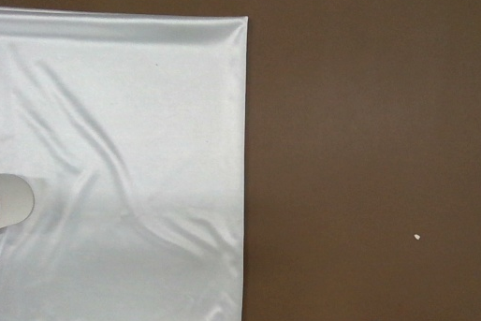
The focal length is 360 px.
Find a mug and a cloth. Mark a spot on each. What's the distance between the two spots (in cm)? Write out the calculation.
Mug: pixel (12, 200), depth ~ 56.9 cm
Cloth: pixel (120, 139), depth ~ 60.8 cm
Offset in the image plane ~ 18.5 cm
Depth offset = 60.8 - 56.9 = 3.9 cm
Total distance = sqrt(offset in the image plane**2 + depth offset**2) = sqrt(18.5**2 + 3.9**2) = 18.9 cm
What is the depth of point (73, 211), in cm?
62.2
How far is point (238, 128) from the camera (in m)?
0.61
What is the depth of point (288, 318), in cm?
64.9
